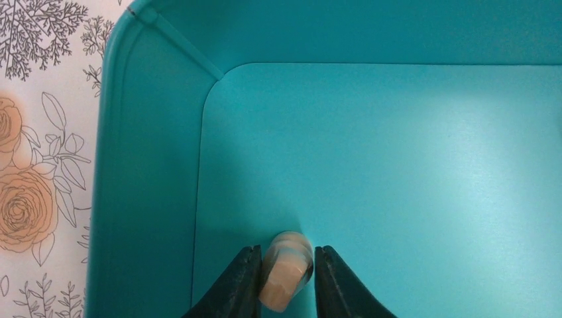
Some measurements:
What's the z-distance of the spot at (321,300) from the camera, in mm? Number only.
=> 83
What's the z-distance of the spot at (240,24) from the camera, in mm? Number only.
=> 89
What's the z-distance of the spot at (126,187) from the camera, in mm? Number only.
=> 76
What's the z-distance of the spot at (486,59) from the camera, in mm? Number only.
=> 102
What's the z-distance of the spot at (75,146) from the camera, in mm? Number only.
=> 129
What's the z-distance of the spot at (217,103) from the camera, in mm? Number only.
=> 119
